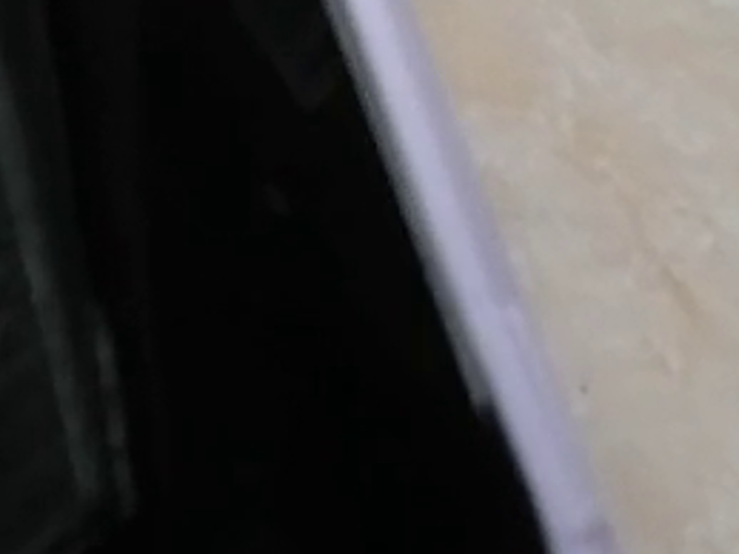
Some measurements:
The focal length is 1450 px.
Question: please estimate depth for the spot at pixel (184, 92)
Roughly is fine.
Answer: Approximately 11 centimeters.

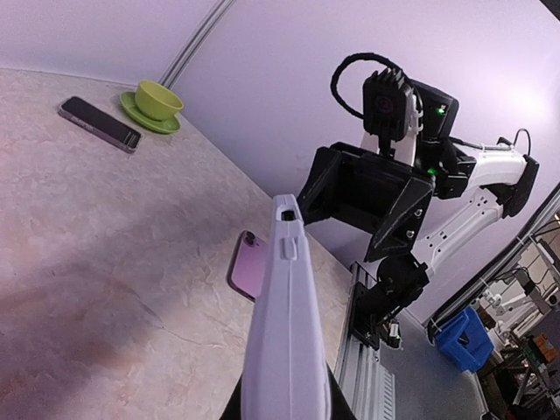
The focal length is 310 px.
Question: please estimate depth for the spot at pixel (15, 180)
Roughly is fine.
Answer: Approximately 24 centimeters.

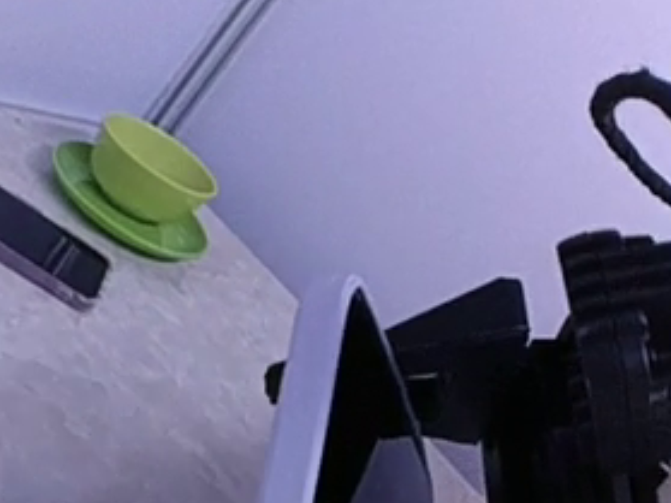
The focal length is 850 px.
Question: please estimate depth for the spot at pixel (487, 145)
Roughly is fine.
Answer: Approximately 82 centimeters.

